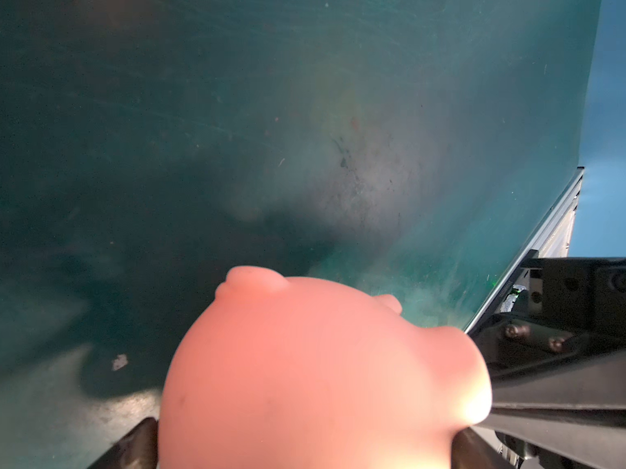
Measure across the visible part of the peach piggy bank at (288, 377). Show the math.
Actual size: about 10.0 cm
Endpoints: (167, 377), (488, 377)
Apparent size = 488 - 167 = 321 px
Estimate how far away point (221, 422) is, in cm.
7.4
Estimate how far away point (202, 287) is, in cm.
13.0
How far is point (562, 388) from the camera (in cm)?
10.7
